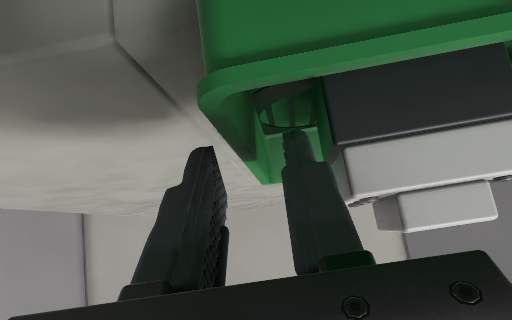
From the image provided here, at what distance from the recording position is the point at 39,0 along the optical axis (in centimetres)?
12.9

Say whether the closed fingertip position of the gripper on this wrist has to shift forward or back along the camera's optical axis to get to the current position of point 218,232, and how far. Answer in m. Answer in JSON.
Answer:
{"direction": "back", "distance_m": 0.024}

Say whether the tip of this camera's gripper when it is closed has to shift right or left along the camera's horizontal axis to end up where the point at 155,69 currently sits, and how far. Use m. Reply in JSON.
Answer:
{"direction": "left", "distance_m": 0.041}

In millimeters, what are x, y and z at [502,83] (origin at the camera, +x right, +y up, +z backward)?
(98, 30, -137)

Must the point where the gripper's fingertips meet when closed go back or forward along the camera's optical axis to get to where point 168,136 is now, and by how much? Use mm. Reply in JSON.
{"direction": "forward", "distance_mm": 85}

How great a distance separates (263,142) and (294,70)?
0.18 metres

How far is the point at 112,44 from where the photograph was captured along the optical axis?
125mm

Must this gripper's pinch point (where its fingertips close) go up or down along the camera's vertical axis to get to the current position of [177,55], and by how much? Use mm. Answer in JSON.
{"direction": "up", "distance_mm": 45}

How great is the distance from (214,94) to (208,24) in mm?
19

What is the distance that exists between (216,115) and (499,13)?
0.07 meters

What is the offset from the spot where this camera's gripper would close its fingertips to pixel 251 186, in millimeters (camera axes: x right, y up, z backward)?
(-6, -40, -406)

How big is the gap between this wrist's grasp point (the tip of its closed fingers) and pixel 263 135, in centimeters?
10.4

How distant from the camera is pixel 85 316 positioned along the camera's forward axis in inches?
2.64

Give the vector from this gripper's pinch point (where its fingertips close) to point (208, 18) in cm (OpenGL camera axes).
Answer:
(-1.1, 3.8, 6.8)

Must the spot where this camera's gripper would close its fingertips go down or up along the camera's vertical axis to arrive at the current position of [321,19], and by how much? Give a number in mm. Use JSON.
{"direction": "up", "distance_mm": 36}

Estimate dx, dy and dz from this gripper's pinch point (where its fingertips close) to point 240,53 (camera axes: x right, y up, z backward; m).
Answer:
(-0.003, 0.028, 0.072)

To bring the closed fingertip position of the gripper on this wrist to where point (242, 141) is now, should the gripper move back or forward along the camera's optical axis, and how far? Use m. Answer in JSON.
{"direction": "back", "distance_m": 0.026}

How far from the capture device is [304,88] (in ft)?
0.59

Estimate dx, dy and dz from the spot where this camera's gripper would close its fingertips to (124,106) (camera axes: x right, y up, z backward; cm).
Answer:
(-6.7, 3.0, -2.5)

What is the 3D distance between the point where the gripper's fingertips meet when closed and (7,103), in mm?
115
